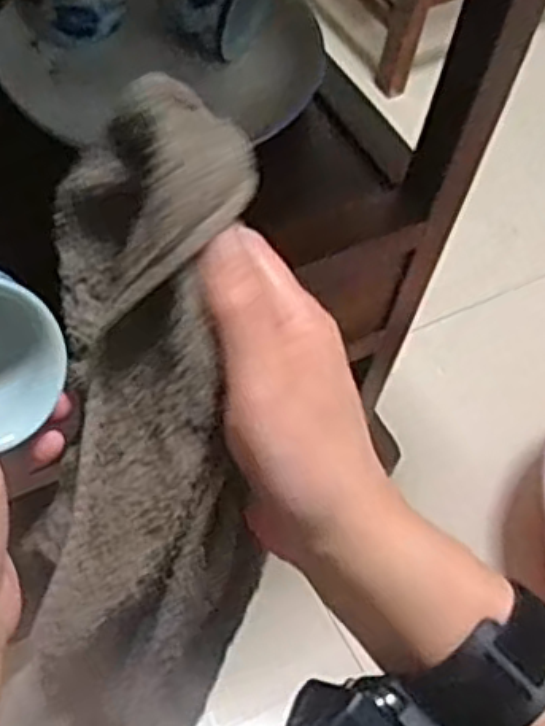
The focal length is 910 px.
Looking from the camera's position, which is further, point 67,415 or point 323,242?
point 323,242

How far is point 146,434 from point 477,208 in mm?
1062

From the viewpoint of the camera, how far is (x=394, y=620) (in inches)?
12.62

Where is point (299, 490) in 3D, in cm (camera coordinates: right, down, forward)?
(0.9, 4.4, 31.3)

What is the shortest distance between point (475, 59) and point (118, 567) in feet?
1.06

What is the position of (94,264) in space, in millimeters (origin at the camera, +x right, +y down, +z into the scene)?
(-70, -38, 351)

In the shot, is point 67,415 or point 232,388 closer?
point 232,388

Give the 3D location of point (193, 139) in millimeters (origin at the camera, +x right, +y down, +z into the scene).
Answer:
(-27, -73, 302)

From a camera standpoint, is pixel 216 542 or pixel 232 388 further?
pixel 216 542

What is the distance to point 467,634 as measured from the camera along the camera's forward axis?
0.32 m

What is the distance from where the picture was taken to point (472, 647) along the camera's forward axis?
1.035ft

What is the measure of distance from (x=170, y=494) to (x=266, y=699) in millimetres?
583

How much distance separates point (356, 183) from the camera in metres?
0.63

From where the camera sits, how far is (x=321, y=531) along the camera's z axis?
315 mm

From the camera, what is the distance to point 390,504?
0.32m

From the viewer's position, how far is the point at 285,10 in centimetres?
59.9

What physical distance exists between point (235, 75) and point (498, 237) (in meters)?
0.79

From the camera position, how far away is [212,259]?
303mm

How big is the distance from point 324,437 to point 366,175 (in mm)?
342

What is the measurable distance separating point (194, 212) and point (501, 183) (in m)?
1.08

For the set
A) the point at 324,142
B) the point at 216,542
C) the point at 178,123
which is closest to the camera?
the point at 178,123

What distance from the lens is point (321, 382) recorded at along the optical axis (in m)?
0.32

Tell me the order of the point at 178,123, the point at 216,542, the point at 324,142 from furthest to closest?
the point at 324,142 → the point at 216,542 → the point at 178,123
